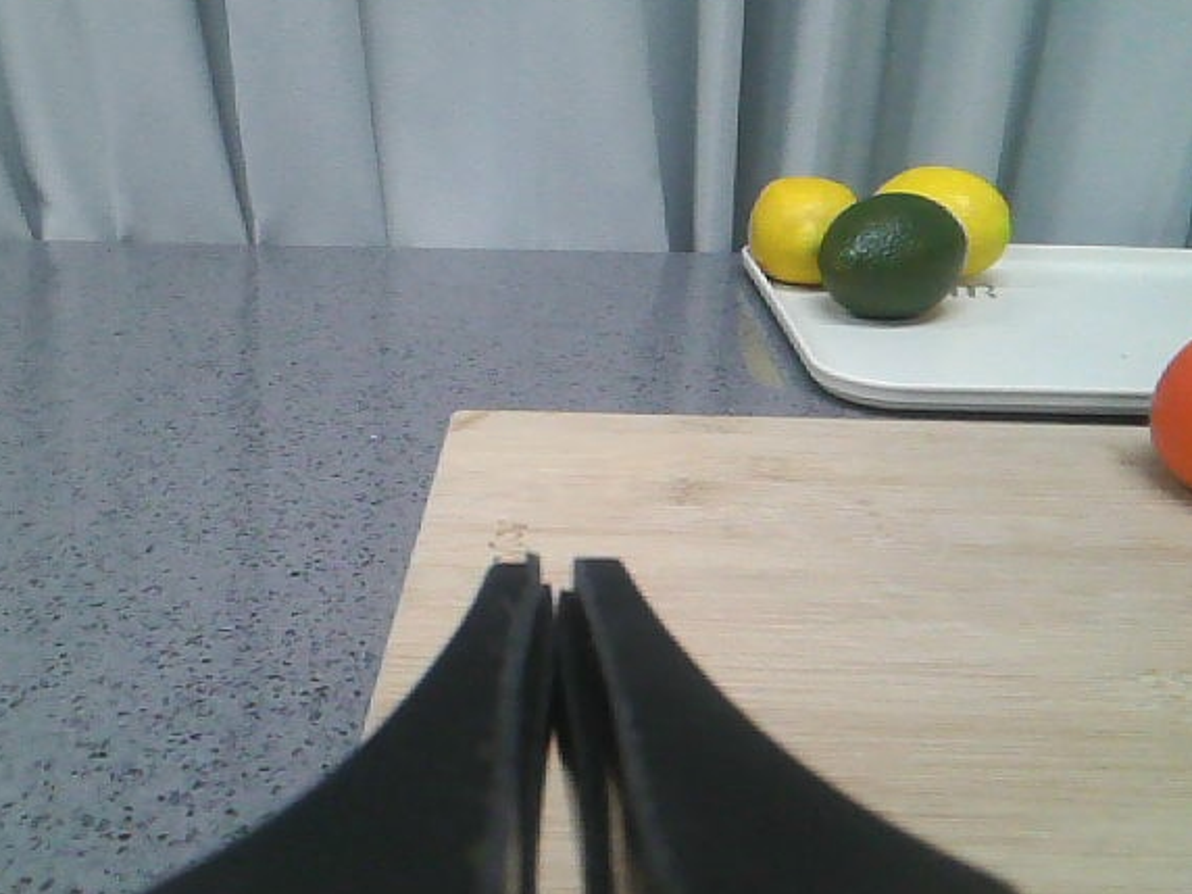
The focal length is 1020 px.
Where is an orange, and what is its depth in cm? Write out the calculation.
Position in the image: (1184, 413)
Opposite edges: (1184, 346), (1184, 482)
Size in the image = 482 - 346 = 136 px
True size ≈ 4.3 cm
Depth = focal length × true size / size in the image = 1020 × 4.3 / 136 = 32.2 cm
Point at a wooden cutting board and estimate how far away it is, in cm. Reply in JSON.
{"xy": [961, 611], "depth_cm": 26.4}
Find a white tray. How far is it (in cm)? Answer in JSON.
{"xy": [1063, 330], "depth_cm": 53.1}
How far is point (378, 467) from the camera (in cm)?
37.1
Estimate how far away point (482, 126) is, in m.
0.665
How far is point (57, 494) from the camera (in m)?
0.348
